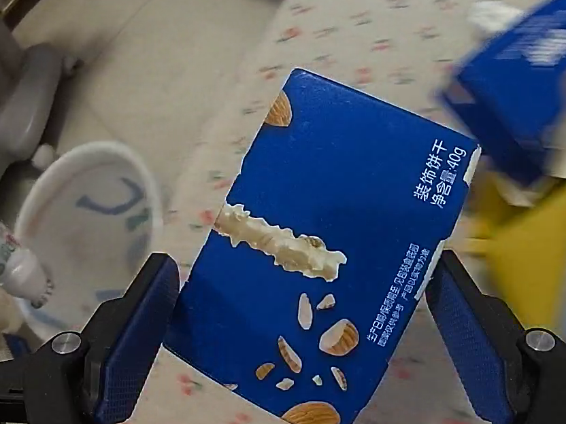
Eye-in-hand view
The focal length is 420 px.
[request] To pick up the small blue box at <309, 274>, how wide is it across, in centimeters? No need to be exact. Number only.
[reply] 6
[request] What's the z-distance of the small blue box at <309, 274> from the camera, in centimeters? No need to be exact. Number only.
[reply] 10
